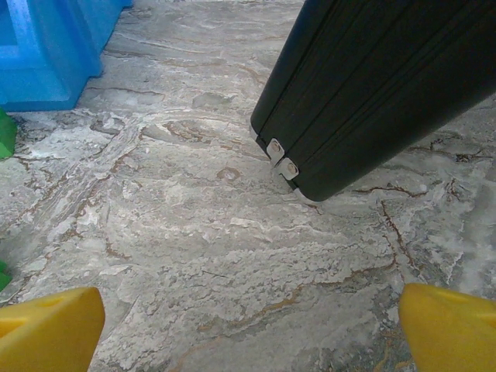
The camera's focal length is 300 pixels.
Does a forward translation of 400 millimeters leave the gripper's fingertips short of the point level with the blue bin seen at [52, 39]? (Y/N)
N

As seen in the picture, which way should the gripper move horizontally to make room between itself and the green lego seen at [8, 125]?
right

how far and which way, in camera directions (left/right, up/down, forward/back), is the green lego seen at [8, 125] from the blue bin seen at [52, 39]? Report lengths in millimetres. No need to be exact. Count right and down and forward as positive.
-44, 52, 19

